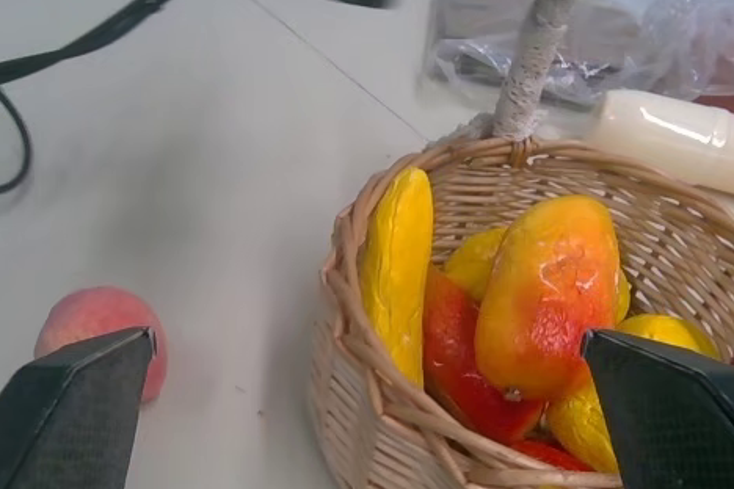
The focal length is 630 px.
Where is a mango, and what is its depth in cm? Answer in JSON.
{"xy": [552, 282], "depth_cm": 24.3}
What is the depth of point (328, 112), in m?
0.487
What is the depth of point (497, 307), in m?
0.246
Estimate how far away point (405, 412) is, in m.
0.194
